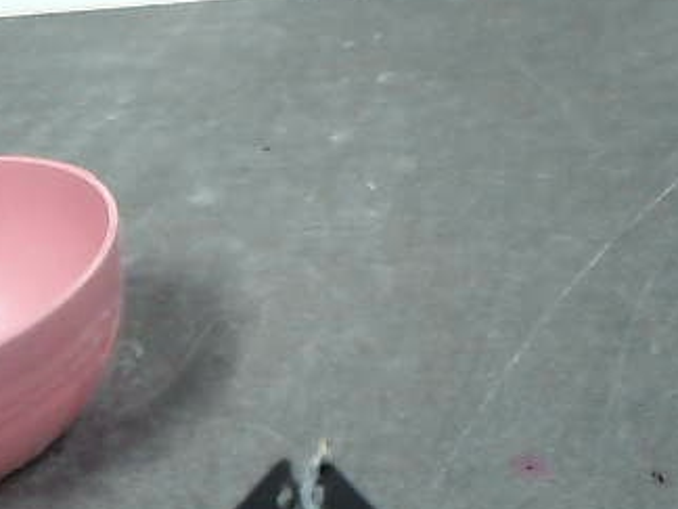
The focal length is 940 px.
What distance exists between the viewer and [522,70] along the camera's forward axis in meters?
0.57

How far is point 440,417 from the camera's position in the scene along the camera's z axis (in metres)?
0.32

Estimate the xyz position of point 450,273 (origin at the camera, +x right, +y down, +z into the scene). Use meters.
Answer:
(0.046, 0.008, 0.393)

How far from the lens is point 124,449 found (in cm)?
32.2

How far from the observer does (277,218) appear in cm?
45.0

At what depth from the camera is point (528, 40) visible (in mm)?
616

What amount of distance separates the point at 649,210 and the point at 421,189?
4.11 inches

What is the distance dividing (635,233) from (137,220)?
23.2 centimetres

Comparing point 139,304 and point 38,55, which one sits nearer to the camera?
point 139,304

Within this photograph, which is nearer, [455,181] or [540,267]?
[540,267]

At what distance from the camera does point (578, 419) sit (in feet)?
1.02

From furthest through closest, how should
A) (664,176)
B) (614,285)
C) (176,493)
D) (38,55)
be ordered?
(38,55) > (664,176) > (614,285) > (176,493)

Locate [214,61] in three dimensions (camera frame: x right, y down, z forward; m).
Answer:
(-0.085, -0.132, 0.650)

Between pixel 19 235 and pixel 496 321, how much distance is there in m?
0.19

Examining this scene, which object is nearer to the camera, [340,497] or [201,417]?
[340,497]

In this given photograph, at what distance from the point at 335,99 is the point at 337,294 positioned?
0.21 m

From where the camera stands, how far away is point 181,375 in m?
0.35

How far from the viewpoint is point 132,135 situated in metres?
0.56

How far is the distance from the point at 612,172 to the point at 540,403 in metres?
0.17

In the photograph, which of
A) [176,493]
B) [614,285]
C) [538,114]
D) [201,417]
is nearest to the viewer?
[176,493]

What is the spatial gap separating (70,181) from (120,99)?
0.924ft

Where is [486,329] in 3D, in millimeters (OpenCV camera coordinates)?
(56, 29, 358)

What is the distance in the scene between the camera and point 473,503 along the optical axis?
283 millimetres
